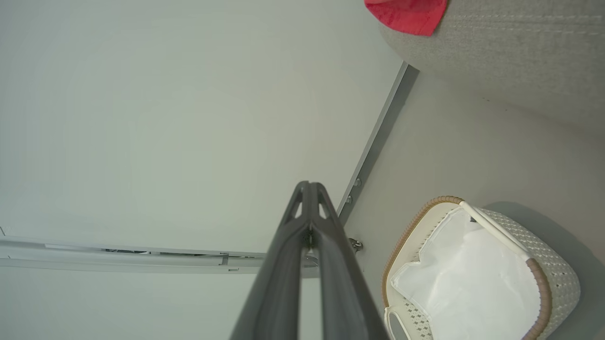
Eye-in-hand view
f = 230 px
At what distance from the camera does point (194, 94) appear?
It's about 63.2 centimetres away.
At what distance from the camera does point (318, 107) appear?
It's about 70.6 centimetres away.
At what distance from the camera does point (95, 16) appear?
It's about 48.3 centimetres away.
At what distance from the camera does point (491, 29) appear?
It's about 17.8 centimetres away.
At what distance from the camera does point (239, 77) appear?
It's about 63.1 centimetres away.
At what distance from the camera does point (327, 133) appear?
It's about 75.7 centimetres away.
